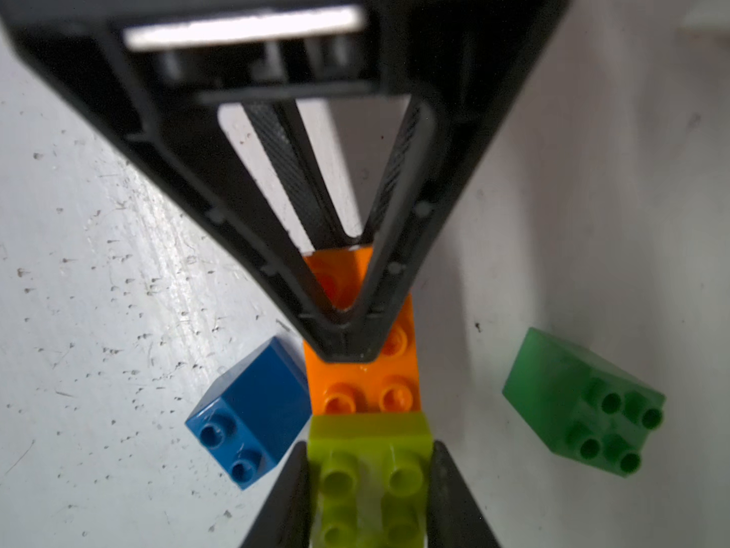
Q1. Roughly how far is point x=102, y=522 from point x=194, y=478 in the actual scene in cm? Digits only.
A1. 4.5

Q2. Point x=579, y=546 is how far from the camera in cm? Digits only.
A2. 17.5

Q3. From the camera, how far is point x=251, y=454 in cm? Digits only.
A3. 11.9

